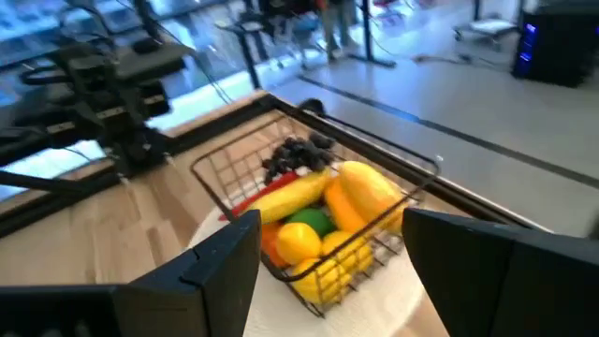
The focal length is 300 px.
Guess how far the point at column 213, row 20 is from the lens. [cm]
336.5 cm

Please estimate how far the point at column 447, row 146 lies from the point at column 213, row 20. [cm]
282.5 cm

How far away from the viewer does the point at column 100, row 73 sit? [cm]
48.1 cm

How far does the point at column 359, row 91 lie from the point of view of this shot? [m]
2.955 m

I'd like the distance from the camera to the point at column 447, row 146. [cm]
202.7 cm

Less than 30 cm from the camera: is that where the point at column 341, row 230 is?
nope

